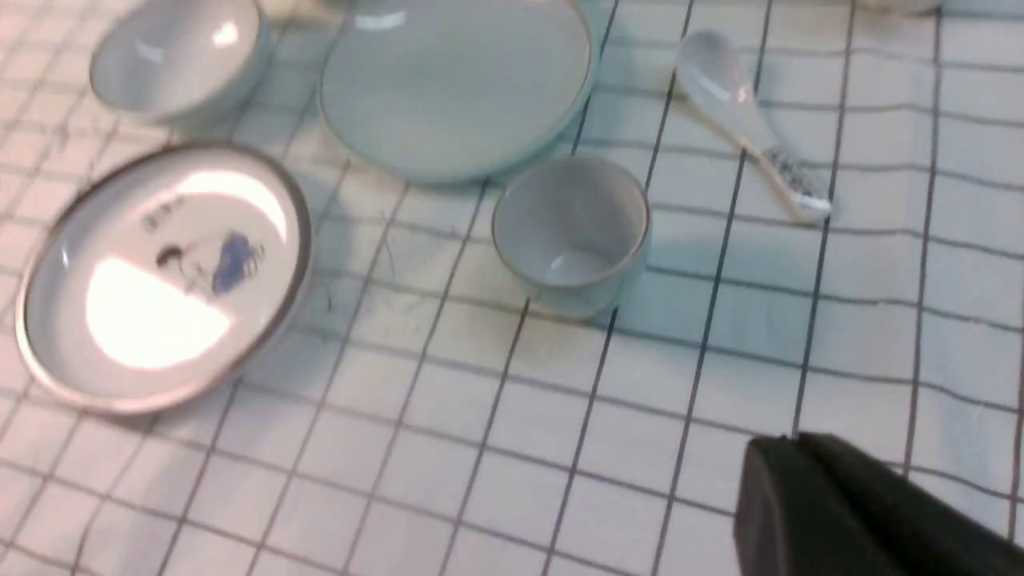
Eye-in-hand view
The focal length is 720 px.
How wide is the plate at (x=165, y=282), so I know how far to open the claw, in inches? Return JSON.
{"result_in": 7.3}

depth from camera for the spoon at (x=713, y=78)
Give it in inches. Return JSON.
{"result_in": 16.8}

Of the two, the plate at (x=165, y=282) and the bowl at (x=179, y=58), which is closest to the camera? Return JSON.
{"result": "plate"}

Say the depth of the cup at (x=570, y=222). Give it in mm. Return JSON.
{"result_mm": 376}

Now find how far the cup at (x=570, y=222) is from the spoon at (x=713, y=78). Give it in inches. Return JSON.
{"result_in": 5.3}

